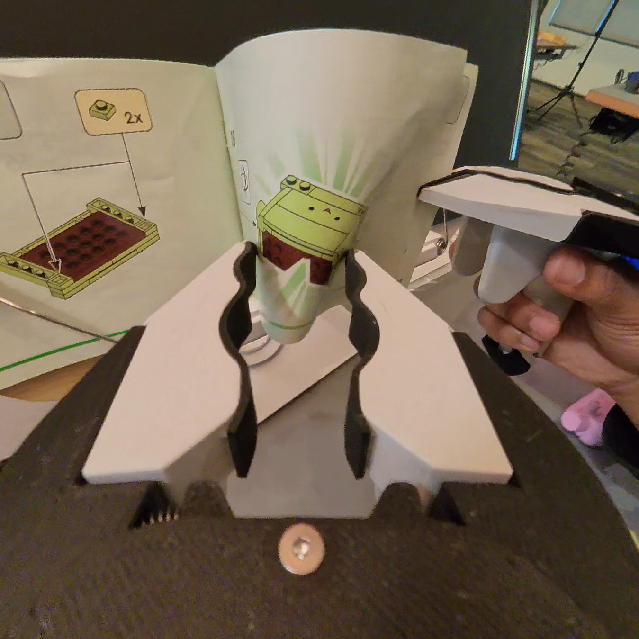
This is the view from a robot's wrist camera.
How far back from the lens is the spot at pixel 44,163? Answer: 11.8 centimeters
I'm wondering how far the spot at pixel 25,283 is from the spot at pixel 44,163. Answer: 4.1 centimeters
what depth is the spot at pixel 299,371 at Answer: 34.1 centimeters
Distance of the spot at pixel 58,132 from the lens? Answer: 11.7 centimeters
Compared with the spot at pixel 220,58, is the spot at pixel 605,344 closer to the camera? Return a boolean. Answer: False
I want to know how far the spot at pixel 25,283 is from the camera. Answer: 12.7 centimeters
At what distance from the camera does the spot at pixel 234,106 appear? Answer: 12.8 centimeters
